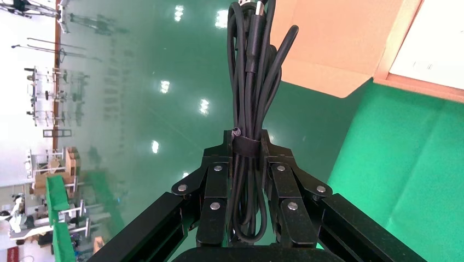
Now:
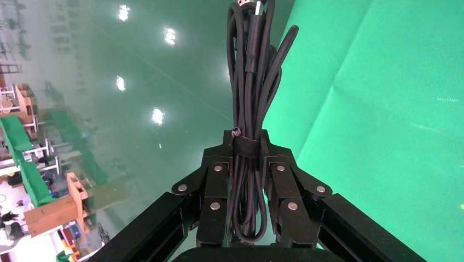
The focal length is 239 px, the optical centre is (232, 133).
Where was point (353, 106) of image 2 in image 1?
[414, 237]
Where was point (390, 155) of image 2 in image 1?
out of view
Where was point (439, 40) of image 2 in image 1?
out of view
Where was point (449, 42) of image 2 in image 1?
out of view
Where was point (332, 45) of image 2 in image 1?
[386, 177]
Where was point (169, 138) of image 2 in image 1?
hidden
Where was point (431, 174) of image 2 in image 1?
out of view
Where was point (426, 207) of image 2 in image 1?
out of view
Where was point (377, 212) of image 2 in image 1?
out of view
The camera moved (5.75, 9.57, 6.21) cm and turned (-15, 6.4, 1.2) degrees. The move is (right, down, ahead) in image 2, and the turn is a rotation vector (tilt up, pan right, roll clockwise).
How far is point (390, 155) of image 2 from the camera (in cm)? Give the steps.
In image 1: out of view, so can't triangulate
Depth by eye ~ 35.2 cm
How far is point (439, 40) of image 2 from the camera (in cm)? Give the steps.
In image 1: out of view, so can't triangulate
Depth by eye ~ 28.8 cm
